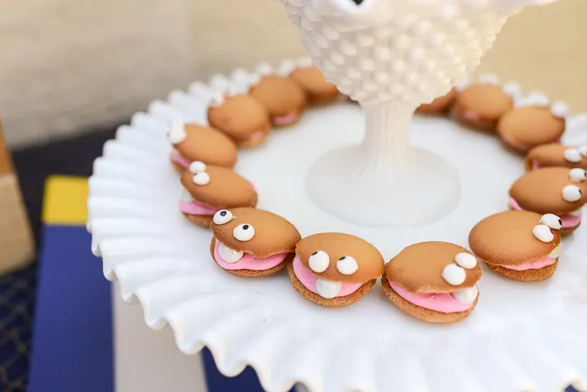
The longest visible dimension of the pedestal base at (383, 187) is 8.2 centimetres.
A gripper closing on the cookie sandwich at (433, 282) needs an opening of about 4.2 centimetres.
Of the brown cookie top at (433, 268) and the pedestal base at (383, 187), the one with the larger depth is the pedestal base.
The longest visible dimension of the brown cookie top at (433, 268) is 4.3 centimetres.
